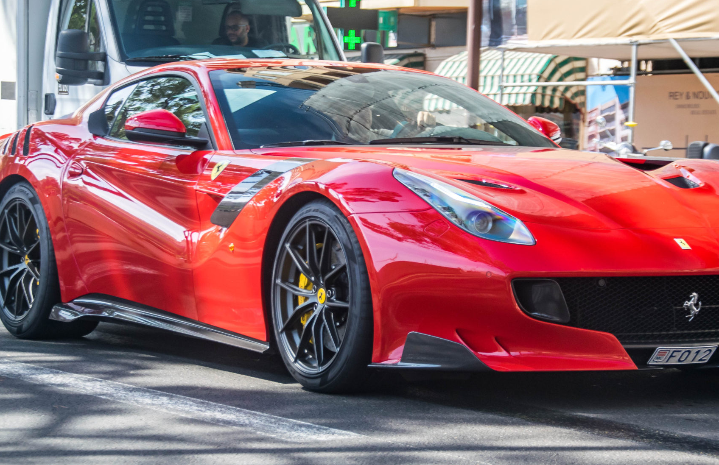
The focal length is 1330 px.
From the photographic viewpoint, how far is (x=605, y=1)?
21.4m

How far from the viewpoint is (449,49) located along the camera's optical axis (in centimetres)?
2750

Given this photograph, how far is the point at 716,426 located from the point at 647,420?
0.24 m

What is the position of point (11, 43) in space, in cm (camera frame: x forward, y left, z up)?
(1185, 309, 168)

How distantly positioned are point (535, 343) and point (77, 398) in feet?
5.82

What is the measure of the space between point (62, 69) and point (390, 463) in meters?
7.30

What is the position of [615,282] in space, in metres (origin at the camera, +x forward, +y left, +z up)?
(4.70, -0.91, -0.18)

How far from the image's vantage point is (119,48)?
1053 centimetres

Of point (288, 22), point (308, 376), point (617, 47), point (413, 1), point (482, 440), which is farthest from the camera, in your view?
point (413, 1)

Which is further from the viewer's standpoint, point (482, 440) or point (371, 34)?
point (371, 34)

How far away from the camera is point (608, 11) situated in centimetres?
2138

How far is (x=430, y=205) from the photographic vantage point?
4763 mm

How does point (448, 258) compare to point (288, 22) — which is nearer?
point (448, 258)

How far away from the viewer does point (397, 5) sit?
27.1 meters

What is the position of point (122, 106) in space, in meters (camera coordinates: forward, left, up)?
(6.78, 1.21, 0.64)

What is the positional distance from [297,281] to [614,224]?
128 cm

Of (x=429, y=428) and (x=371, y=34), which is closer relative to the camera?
(x=429, y=428)

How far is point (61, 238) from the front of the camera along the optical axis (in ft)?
21.9

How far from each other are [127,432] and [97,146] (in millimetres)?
2421

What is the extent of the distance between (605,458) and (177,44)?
7426mm

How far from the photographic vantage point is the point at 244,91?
240 inches

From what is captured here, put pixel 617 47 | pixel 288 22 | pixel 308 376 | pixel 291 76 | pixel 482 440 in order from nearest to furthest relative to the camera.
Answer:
pixel 482 440 → pixel 308 376 → pixel 291 76 → pixel 288 22 → pixel 617 47

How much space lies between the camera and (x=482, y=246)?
460 cm
